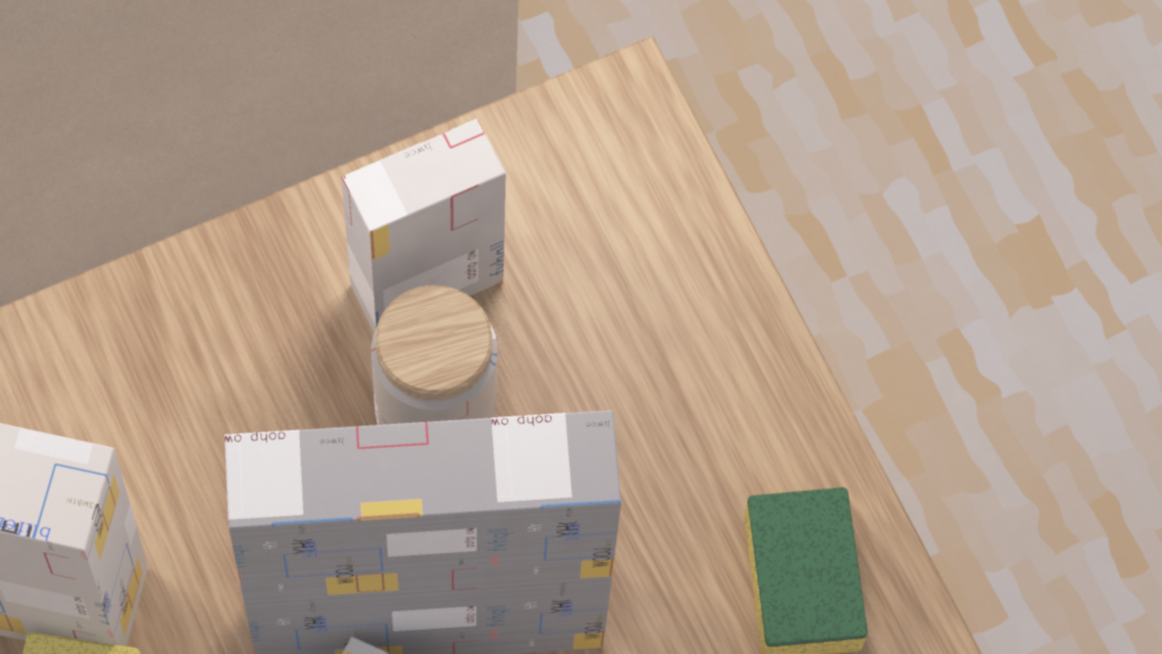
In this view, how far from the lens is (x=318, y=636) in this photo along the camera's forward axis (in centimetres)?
200.2

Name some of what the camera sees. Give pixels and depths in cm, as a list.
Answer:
- jar (434, 359): 200.3 cm

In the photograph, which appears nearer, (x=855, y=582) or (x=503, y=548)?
(x=503, y=548)

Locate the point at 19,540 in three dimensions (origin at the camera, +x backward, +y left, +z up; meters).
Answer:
(-1.867, 0.301, -0.114)

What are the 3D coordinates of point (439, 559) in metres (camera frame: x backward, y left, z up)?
(-1.885, 0.076, -0.126)

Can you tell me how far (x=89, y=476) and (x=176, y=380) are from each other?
0.255 m

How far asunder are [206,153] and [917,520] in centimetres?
63.3

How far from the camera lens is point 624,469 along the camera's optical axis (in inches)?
83.15

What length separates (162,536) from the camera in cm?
208.8

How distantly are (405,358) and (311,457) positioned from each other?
0.621 feet

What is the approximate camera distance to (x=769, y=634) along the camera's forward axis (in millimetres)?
2042

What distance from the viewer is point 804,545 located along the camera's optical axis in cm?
206.3

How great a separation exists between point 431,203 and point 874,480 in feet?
1.093

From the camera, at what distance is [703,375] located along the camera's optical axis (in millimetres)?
2136

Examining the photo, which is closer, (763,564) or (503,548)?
(503,548)

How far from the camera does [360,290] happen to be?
2.117 metres

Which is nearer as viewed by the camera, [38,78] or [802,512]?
[802,512]

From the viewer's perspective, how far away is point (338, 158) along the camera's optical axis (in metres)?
2.717
